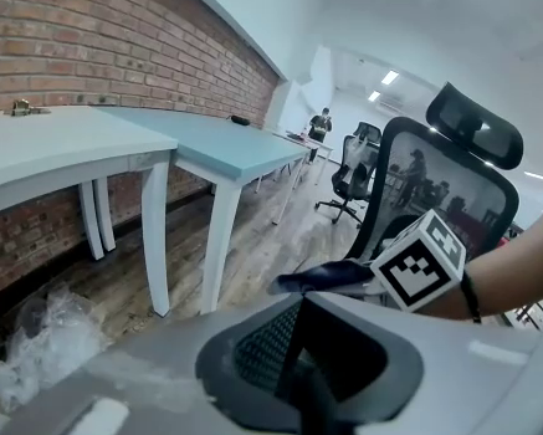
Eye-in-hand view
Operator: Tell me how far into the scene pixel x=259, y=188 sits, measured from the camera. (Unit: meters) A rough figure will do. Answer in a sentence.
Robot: Pixel x=259, y=188 lies at roughly 2.40 m from the camera.
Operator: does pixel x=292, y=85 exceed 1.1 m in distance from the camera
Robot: Yes
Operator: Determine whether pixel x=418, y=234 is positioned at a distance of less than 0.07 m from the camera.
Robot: No
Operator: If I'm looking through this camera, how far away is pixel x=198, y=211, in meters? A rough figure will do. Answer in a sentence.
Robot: The distance between the lens and pixel x=198, y=211 is 1.56 m.
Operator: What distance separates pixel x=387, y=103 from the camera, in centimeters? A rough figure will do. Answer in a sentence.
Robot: The distance from the camera to pixel x=387, y=103 is 369 cm.
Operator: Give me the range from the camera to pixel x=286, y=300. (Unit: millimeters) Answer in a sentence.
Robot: Pixel x=286, y=300 lies at roughly 101 mm from the camera.
